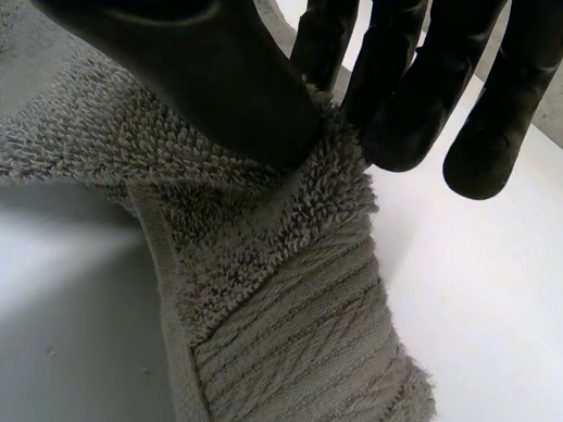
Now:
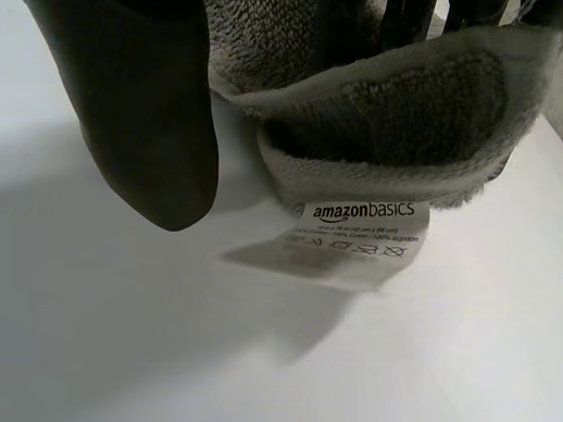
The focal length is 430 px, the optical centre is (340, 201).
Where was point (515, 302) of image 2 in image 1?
[481, 298]
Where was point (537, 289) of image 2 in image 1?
[501, 274]
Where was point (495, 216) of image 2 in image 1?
[445, 211]
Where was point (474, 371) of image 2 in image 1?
[451, 390]
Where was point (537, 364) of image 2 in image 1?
[515, 355]
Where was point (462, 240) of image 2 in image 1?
[414, 252]
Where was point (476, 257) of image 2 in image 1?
[432, 264]
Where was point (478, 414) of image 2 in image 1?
out of view
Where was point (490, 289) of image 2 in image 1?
[453, 294]
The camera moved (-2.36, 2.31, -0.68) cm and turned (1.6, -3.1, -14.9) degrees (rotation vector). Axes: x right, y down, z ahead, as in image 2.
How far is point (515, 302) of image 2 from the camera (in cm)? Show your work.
In image 1: (481, 298)
Lens distortion: small
Without the rotation = (481, 298) rotated by (-1.6, 3.1, 14.9) degrees = (476, 349)
Disparity in y = 349 − 302 = 47 px
Pixels from centre = 349 − 201 = 148 px
Depth = (focal length × move down − pixels from centre × move ahead) / disparity = (430 × 2.31 − 148 × (-0.68)) / 47 = (993.3 − (-100.64)) / 47 = 1093.94 / 47 = 23.3 cm
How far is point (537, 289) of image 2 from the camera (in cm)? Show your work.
In image 1: (501, 274)
Lens distortion: small
Without the rotation = (501, 274) rotated by (-1.6, 3.1, 14.9) degrees = (502, 331)
Disparity in y = 331 − 289 = 42 px
Pixels from centre = 331 − 201 = 130 px
Depth = (focal length × move down − pixels from centre × move ahead) / disparity = (430 × 2.31 − 130 × (-0.68)) / 42 = (993.3 − (-88.4)) / 42 = 1081.7 / 42 = 25.8 cm
